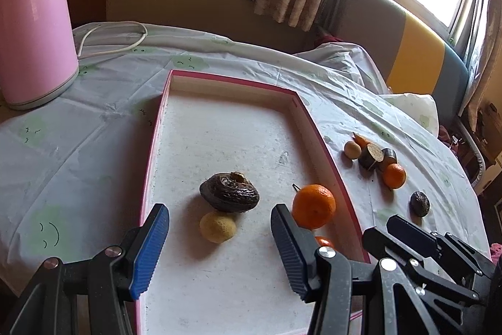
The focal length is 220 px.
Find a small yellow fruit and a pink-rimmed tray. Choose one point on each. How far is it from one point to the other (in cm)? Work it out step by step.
Small yellow fruit: at (217, 226), depth: about 15.8 cm
Pink-rimmed tray: at (151, 156), depth: about 18.2 cm
Gap in the image plane: about 7.5 cm
Depth gap = 18.2 - 15.8 = 2.4 cm
Distance = sqrt(gap in the image plane^2 + depth gap^2) = sqrt(7.5^2 + 2.4^2) = 7.9 cm
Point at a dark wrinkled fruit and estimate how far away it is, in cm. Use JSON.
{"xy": [229, 197], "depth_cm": 16.5}
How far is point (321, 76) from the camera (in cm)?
44.6
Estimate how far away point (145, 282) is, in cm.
7.3
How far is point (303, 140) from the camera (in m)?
0.284
